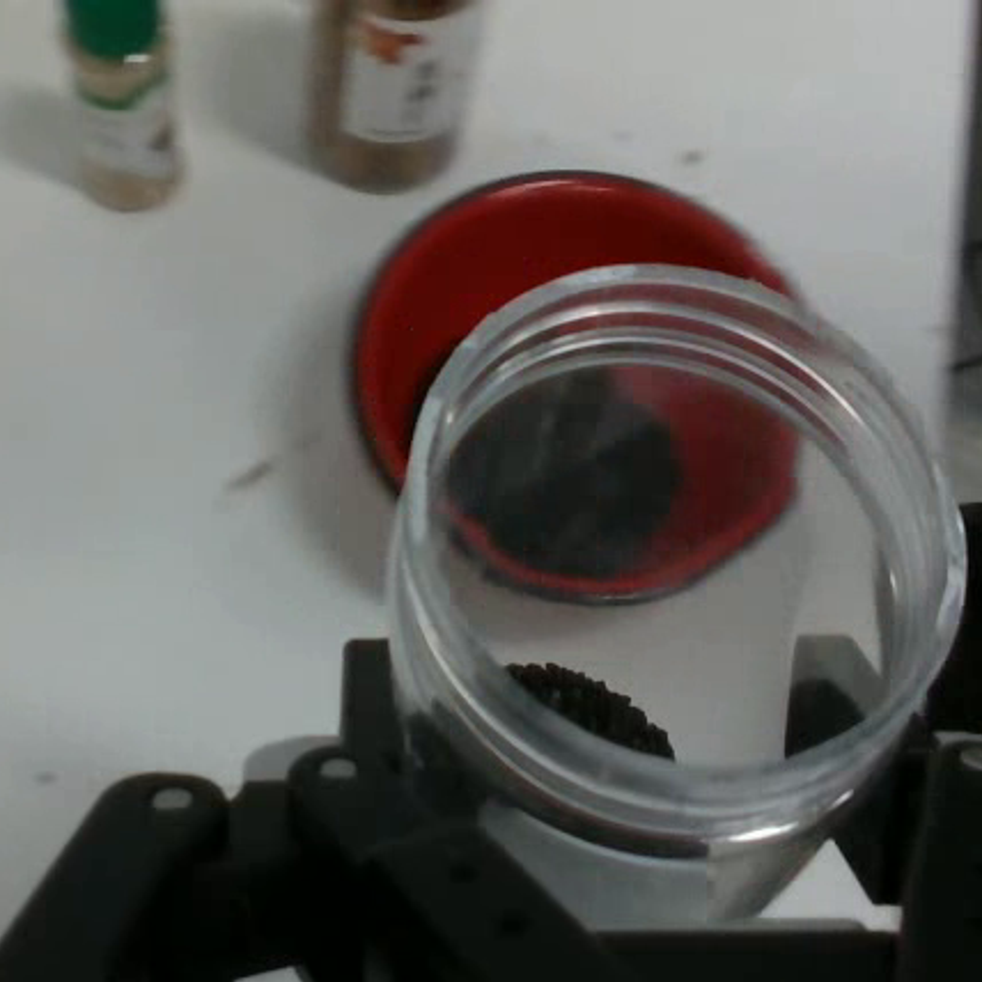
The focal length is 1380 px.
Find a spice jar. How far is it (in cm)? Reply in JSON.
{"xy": [393, 58], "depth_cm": 46.4}
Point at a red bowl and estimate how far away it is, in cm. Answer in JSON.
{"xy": [517, 235], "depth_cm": 47.3}
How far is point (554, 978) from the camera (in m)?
0.103
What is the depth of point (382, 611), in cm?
46.1
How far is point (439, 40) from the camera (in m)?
0.459
